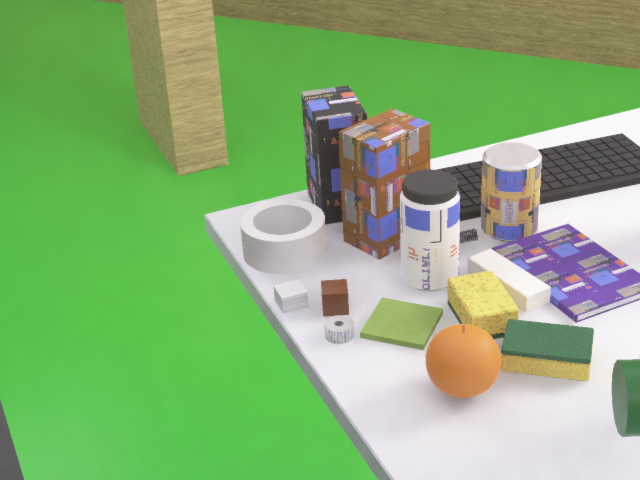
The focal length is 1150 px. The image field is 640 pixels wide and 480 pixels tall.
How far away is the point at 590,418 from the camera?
1172 mm

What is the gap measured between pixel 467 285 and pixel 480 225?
0.672 feet

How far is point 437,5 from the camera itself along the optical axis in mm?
4533

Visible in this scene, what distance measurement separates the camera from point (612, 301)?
1332 mm

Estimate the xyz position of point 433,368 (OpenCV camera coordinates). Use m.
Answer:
(0.117, 0.133, 1.186)

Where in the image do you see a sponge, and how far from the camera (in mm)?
(481, 302), 1298 mm

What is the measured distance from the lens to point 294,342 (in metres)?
1.314

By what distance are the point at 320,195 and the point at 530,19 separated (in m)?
3.082

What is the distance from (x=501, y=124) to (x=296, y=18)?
4.194 ft

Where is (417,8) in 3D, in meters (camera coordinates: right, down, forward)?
(0.389, -0.924, 4.578)

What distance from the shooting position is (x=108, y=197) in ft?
11.907

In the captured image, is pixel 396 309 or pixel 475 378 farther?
pixel 396 309

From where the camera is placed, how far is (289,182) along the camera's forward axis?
11.995 feet

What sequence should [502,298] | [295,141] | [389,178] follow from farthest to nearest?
1. [295,141]
2. [389,178]
3. [502,298]

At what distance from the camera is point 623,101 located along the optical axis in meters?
4.057

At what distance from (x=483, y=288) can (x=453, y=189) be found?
0.119 meters

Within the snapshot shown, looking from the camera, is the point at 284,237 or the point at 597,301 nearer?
the point at 597,301

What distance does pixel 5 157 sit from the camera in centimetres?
391.4
